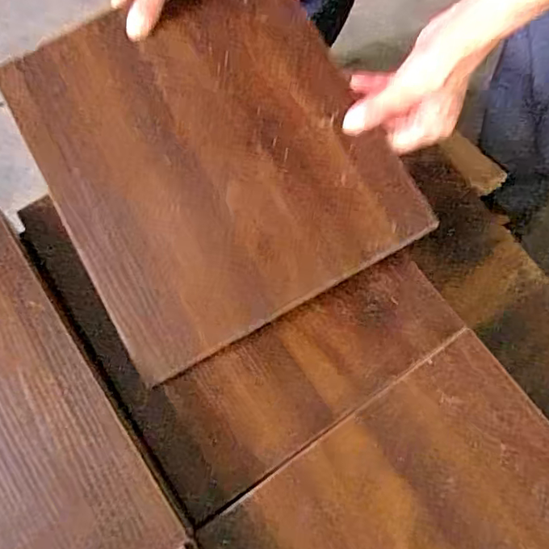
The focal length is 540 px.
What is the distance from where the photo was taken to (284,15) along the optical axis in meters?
0.53

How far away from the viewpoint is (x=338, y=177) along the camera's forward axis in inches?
19.85

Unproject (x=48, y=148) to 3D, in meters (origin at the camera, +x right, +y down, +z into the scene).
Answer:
(-0.212, -0.118, 0.490)

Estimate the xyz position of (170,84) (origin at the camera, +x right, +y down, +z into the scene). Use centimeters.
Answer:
(-10.1, -18.5, 51.1)

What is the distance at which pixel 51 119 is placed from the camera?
0.49 metres

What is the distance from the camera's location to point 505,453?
0.49 metres

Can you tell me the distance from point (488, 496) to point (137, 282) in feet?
1.17

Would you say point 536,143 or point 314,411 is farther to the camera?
point 536,143

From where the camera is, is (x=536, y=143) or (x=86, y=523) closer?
(x=86, y=523)

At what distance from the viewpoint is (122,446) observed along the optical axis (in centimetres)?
43.3

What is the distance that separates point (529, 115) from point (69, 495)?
0.75 metres

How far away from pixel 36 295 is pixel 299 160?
0.27m

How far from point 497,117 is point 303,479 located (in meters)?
0.61

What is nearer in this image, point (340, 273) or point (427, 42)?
point (427, 42)

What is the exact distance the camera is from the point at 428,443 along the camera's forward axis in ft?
1.59

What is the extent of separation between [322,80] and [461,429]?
348 mm

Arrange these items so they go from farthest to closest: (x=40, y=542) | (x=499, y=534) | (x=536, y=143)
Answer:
(x=536, y=143)
(x=499, y=534)
(x=40, y=542)

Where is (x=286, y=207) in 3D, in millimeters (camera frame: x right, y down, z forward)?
(11, -63, 503)

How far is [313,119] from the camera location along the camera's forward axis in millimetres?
514

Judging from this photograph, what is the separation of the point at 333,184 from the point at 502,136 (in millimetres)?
439

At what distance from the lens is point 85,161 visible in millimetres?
497

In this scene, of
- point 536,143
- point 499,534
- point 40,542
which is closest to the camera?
point 40,542

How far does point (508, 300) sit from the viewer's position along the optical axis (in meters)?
0.81
